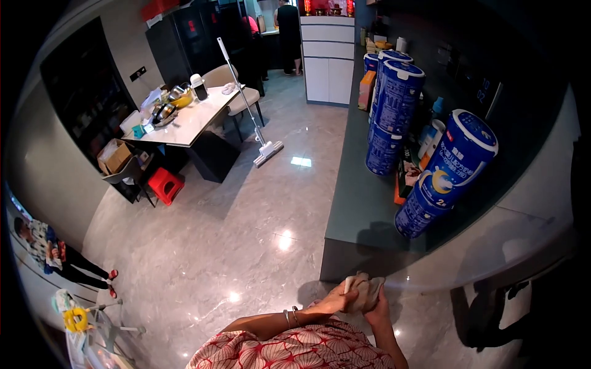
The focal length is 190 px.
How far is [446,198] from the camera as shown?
26.5cm

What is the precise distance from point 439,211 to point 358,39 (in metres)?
1.890

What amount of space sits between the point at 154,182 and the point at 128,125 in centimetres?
64.7

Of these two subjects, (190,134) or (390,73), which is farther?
(190,134)

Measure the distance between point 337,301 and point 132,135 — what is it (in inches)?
77.38

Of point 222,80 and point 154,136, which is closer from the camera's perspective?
point 154,136

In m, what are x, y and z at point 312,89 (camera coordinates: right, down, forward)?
(0.197, -1.202, 2.183)

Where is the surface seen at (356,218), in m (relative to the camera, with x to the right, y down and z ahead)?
(0.156, 0.088, 0.467)

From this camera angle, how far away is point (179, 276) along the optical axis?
3.952 feet

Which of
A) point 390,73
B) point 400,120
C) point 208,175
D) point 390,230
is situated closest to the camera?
point 390,73

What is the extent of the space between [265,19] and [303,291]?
3860 mm

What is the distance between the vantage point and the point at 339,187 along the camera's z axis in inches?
21.05

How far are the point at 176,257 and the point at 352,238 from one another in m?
1.544

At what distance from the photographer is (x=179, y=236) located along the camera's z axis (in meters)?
1.446

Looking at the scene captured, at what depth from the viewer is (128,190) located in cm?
153.8

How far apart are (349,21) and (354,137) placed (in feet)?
5.431

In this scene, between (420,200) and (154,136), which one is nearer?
(420,200)

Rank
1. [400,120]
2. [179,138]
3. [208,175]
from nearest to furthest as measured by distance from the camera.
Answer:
1. [400,120]
2. [179,138]
3. [208,175]

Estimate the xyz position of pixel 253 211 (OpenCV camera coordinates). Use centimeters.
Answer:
(-35.9, 23.2, 155.7)

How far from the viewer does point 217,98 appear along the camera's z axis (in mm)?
1329

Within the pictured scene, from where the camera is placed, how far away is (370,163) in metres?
0.534

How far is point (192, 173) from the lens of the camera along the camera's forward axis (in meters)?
1.879

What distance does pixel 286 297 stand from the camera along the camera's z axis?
3.709 ft
